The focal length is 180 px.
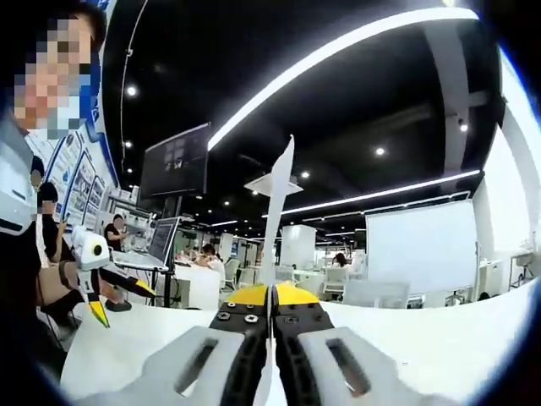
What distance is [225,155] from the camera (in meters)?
3.369

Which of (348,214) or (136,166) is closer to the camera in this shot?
(136,166)

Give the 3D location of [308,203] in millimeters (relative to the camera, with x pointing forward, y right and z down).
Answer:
(4964, 1078, -58)

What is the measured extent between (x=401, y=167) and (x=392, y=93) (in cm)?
182.2

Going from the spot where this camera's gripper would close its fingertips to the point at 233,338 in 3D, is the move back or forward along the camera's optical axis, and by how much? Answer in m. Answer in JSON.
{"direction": "back", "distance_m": 0.078}

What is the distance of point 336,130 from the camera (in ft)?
8.147

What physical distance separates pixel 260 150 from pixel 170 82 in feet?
6.558

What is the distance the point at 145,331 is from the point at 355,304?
3.618 ft

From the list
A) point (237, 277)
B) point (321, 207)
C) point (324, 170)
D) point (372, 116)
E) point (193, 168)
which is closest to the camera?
point (193, 168)

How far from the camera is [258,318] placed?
0.219 feet

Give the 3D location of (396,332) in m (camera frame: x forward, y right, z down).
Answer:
(0.371, 0.427, 0.434)

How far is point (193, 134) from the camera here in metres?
0.792

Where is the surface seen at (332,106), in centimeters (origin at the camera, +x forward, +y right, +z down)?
(208.6, 85.4, -136.2)

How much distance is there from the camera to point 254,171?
3.817 m

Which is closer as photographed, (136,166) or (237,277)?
(237,277)

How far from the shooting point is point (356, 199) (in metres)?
4.061

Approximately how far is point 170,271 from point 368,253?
1.220 meters

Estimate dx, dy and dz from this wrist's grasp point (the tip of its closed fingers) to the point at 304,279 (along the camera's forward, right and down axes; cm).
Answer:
(324.5, 68.1, 145.8)

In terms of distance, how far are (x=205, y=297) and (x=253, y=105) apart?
2315 millimetres

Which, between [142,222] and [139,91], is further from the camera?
[142,222]

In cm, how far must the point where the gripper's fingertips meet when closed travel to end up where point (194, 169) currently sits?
77.0

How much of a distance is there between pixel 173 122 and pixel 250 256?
4182 millimetres

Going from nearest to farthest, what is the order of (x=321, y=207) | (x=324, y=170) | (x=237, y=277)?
(x=237, y=277)
(x=324, y=170)
(x=321, y=207)

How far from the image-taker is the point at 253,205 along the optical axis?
16.729 feet

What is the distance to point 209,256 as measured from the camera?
259.6 centimetres

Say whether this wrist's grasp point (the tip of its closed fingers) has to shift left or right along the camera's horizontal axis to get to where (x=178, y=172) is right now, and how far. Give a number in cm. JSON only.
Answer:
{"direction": "left", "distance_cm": 47.5}

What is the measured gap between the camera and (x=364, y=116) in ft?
6.856
